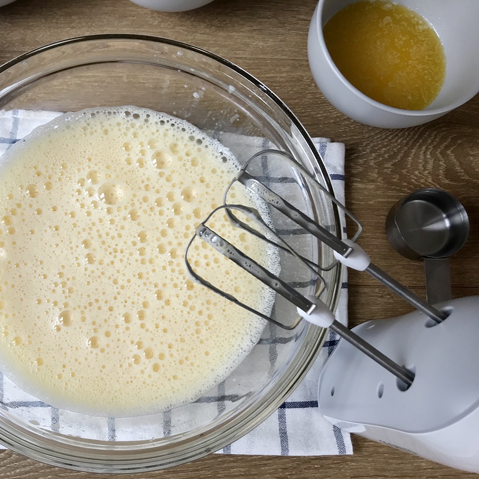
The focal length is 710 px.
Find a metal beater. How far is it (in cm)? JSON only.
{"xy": [312, 228], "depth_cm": 38.8}
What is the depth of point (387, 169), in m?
0.48
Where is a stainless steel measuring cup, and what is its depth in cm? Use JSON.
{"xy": [429, 235], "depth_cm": 46.6}
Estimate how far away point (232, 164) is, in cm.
45.4
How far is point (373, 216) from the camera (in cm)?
47.4
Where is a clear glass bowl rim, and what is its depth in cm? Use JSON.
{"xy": [118, 452], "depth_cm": 42.1}
